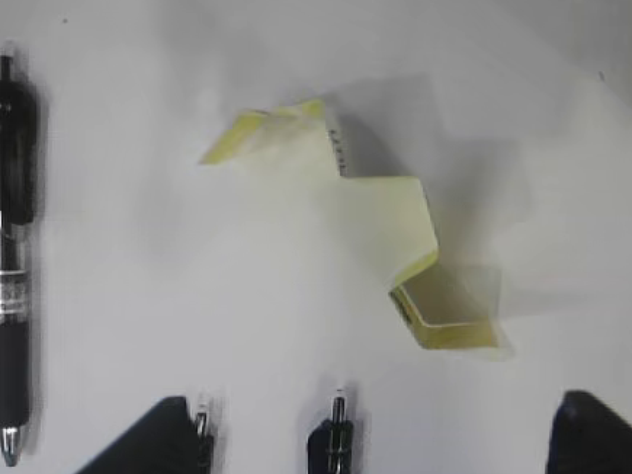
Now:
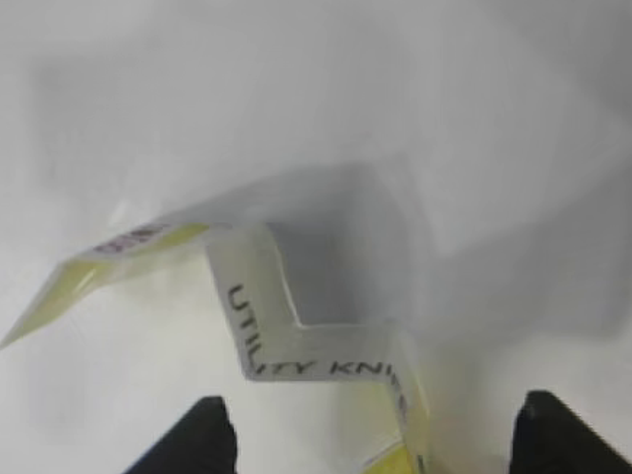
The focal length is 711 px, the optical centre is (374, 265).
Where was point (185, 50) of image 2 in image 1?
[293, 8]
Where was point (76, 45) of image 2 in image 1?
[226, 6]
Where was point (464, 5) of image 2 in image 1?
out of view
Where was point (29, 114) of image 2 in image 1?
[194, 48]
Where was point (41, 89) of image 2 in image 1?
[202, 32]
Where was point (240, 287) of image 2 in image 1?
[334, 131]
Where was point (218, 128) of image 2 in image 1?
[312, 56]
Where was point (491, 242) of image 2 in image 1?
[478, 126]
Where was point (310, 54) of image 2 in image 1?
[370, 11]
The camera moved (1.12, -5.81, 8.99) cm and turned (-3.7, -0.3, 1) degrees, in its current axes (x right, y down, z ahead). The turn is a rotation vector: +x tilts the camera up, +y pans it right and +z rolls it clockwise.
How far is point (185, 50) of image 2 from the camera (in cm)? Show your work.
Match in image 1: (293, 8)
Lens distortion: small
With the camera's turn undone = (293, 8) rotated by (3.7, 0.3, -1) degrees = (290, -44)
Shift in x = 290 - 185 = 105 px
Pixels from centre = 290 - 374 = -84 px
Depth = (focal length × move right - pixels from centre × move ahead) / shift = (711 × 1.12 - (-84) × 8.99) / 105 = (796.32 - (-755.16)) / 105 = 1551.48 / 105 = 14.8 cm
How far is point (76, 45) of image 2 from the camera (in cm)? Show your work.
Match in image 1: (226, 6)
Lens distortion: small
With the camera's turn undone = (226, 6) rotated by (3.7, 0.3, -1) degrees = (221, -44)
Shift in x = 221 - 76 = 145 px
Pixels from centre = 221 - 374 = -153 px
Depth = (focal length × move right - pixels from centre × move ahead) / shift = (711 × 1.12 - (-153) × 8.99) / 145 = (796.32 - (-1375.47)) / 145 = 2171.79 / 145 = 15.0 cm
